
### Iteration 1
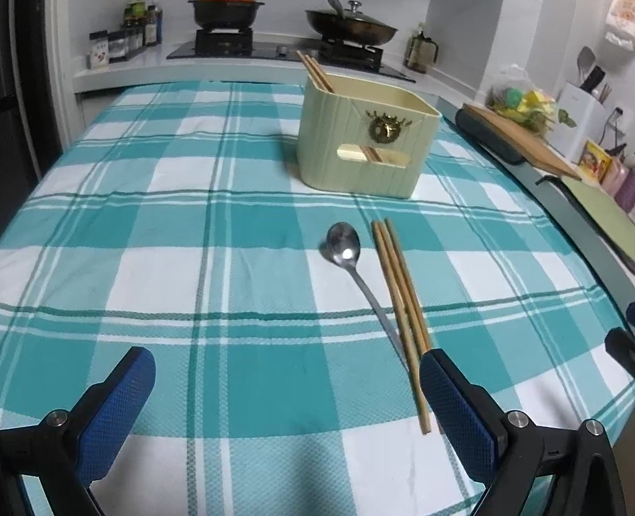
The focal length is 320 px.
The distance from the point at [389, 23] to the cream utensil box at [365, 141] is 119.3 cm.
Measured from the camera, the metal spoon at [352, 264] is 29.9 cm away.
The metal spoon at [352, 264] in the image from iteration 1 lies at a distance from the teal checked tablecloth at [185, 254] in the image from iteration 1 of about 15.6 cm.
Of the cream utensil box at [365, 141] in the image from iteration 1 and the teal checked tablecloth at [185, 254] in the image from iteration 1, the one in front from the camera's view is the teal checked tablecloth.

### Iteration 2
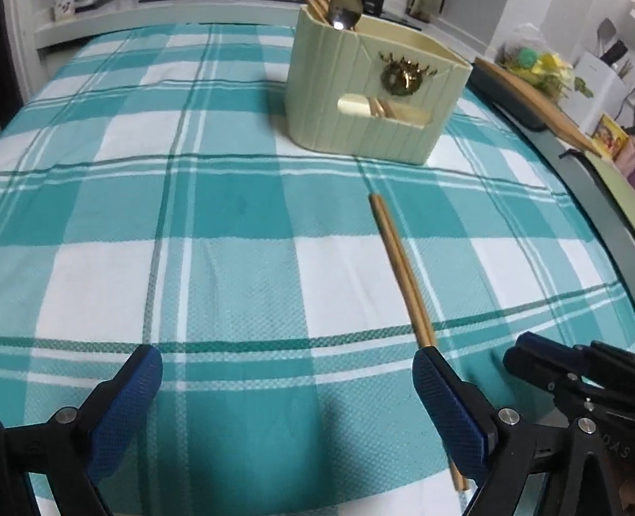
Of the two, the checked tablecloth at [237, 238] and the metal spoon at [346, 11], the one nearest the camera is the checked tablecloth.

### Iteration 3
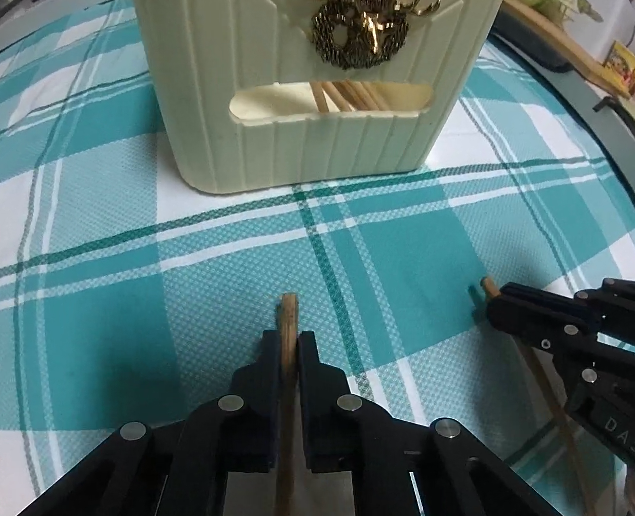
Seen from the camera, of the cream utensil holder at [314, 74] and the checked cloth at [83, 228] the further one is the checked cloth.
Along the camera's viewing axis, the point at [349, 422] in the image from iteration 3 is 7.5 cm out.

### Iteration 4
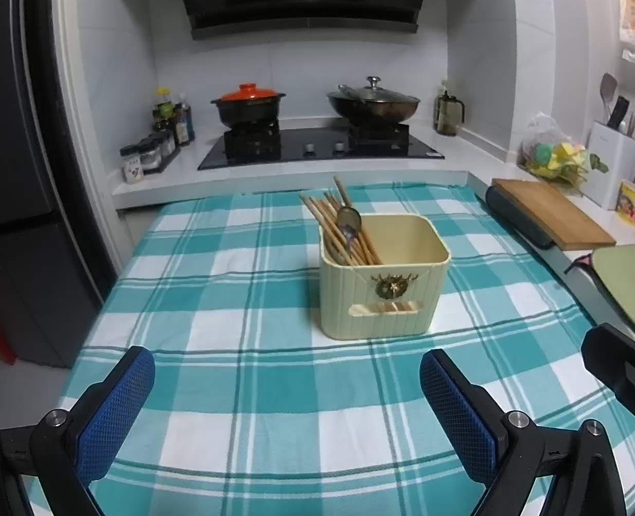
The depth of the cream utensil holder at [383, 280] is 36.0 cm.
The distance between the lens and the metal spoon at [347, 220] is 42.5 cm.
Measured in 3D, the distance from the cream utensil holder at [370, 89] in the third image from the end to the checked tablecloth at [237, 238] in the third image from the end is 17.0 cm.
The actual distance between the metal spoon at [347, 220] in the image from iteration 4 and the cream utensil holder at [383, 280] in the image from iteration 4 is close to 10.6 cm.
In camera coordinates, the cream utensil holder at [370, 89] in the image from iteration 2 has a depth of 24.4 cm.
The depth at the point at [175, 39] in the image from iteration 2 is 44.1 cm.
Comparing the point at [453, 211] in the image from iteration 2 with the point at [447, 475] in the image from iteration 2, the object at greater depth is the point at [453, 211] in the image from iteration 2.
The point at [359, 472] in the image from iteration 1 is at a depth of 16.7 cm.
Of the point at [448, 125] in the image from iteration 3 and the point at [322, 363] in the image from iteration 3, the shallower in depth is the point at [322, 363] in the image from iteration 3.
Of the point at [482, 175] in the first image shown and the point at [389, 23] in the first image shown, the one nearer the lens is the point at [482, 175] in the first image shown.
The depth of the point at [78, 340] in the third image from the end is 14.3 cm.
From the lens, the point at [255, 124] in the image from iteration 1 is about 51.0 cm away.
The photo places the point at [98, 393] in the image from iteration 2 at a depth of 6.9 cm.
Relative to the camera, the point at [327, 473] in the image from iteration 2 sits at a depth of 13.8 cm.
